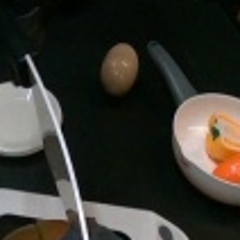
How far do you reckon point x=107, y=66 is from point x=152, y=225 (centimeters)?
Approximately 18 centimeters.
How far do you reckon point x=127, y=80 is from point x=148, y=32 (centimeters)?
Approximately 15 centimeters.
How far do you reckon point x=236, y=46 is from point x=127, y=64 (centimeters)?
Approximately 22 centimeters.
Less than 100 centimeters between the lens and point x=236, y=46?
yes
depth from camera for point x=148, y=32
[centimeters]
Estimated at 57 centimeters.
